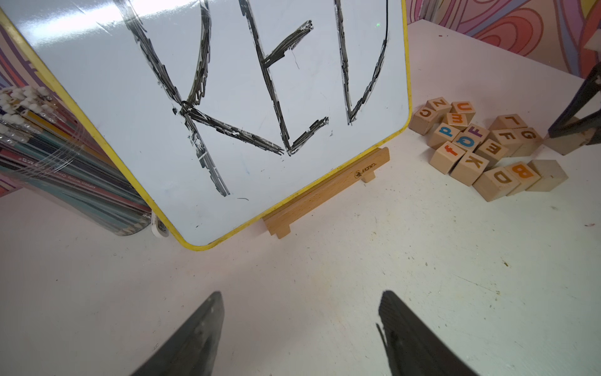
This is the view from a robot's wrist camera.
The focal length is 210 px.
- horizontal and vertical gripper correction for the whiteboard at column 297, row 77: left by 4 mm, up by 82 mm
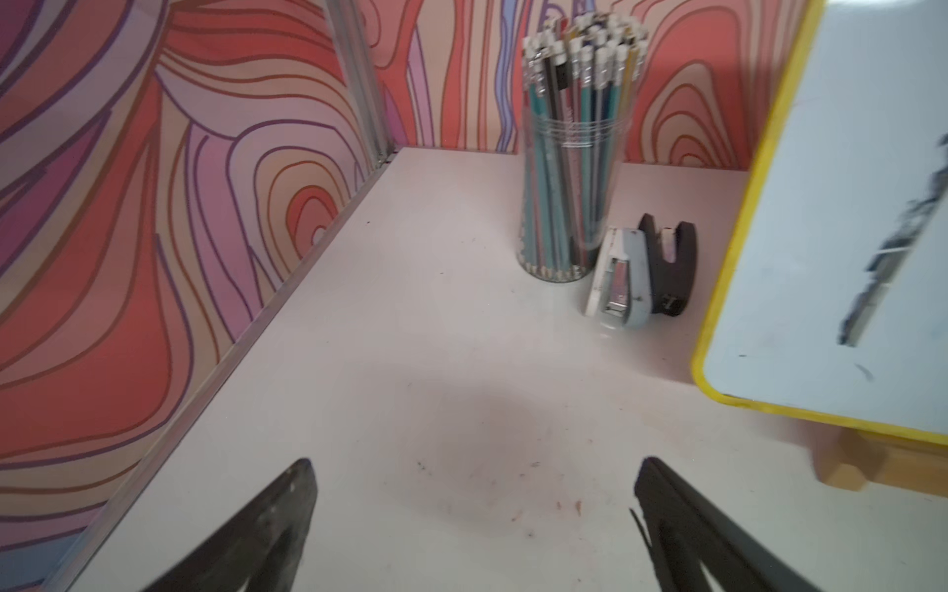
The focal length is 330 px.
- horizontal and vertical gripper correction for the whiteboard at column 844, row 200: right by 163 mm, up by 56 mm
